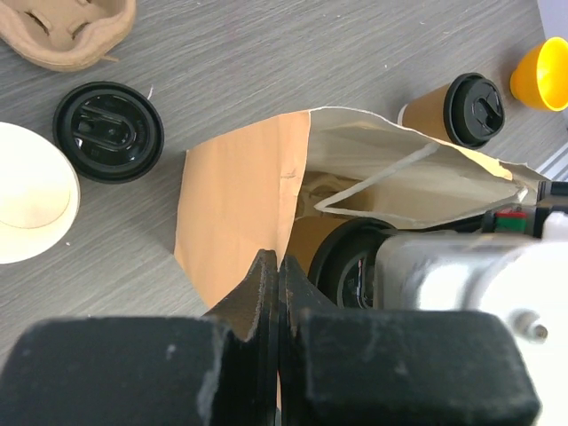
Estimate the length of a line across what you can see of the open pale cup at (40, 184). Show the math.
Actual size ≈ 7.6 cm
Edge pixels: (40, 136), (40, 253)
Apparent size = 253 - 136 = 117 px
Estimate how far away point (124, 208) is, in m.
0.34
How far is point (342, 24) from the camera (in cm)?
43.4
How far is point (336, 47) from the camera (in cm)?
43.3
